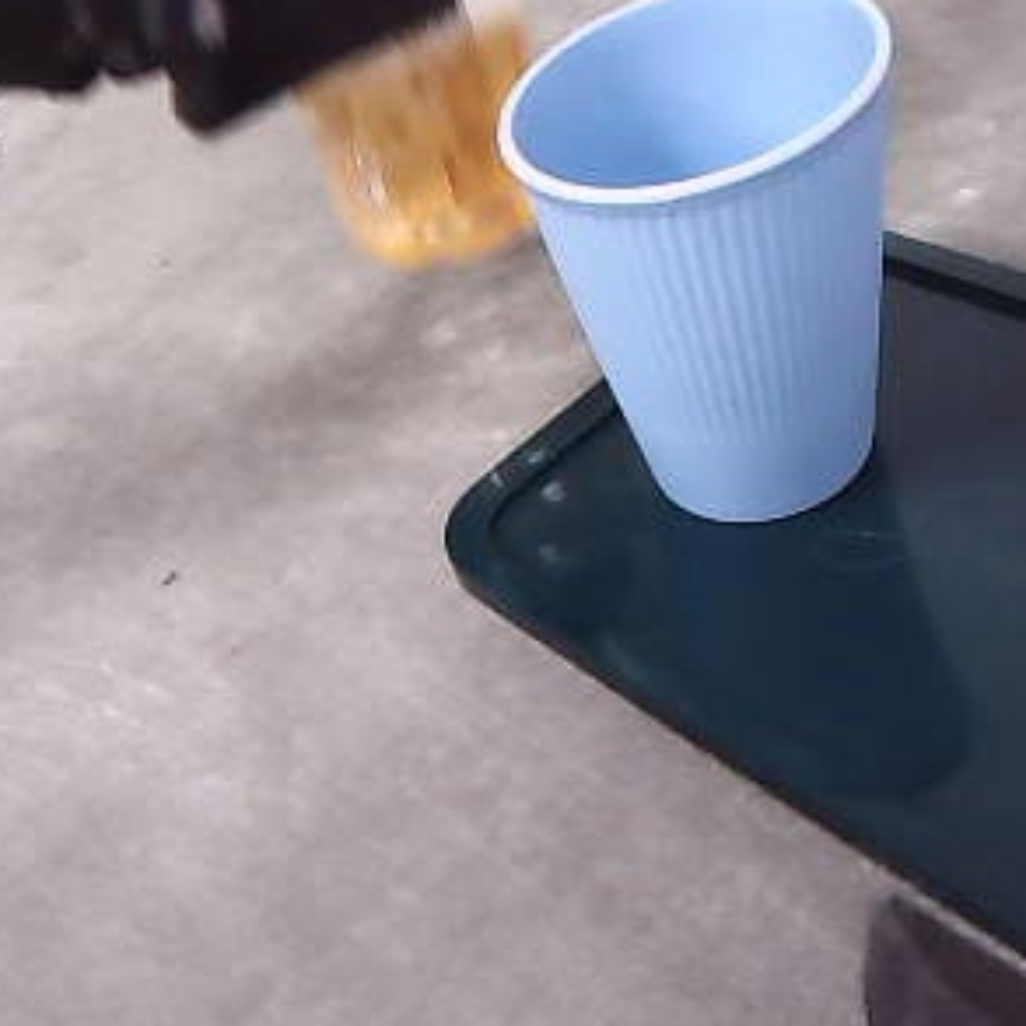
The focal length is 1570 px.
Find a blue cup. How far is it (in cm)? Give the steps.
Position in the image: (695, 145)
Edge pixels: (546, 239), (879, 253)
Span in pixels = √((879 − 546)² + (253 − 239)²) = 333 px
Physical span ≈ 7.2 cm
Depth = focal length × physical span ÷ span in pixels = 1570 × 7.2 ÷ 333 = 33.9 cm
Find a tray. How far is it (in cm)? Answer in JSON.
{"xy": [957, 656], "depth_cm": 34.4}
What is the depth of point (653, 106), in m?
0.37
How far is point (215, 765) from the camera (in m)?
0.40
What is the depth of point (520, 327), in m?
0.48
